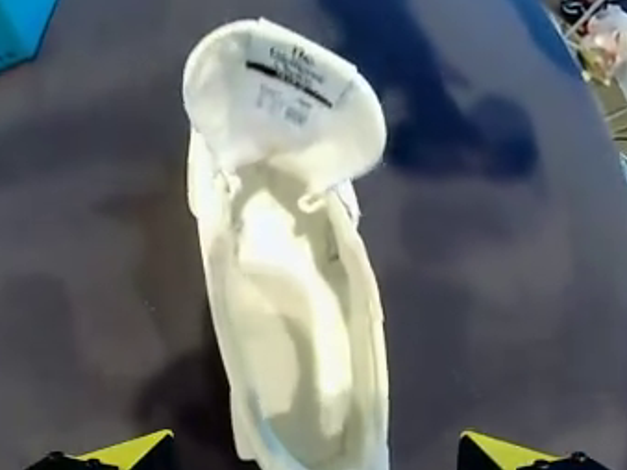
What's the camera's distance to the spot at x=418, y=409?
The spot at x=418, y=409 is at a depth of 24.8 centimetres.

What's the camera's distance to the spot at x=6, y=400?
The spot at x=6, y=400 is at a depth of 20.8 centimetres.

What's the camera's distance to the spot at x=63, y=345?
The spot at x=63, y=345 is at a depth of 23.0 centimetres.

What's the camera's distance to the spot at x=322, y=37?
The spot at x=322, y=37 is at a depth of 33.9 centimetres.

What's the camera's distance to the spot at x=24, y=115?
The spot at x=24, y=115 is at a depth of 28.0 centimetres.

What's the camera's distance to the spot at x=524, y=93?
The spot at x=524, y=93 is at a depth of 35.9 centimetres.

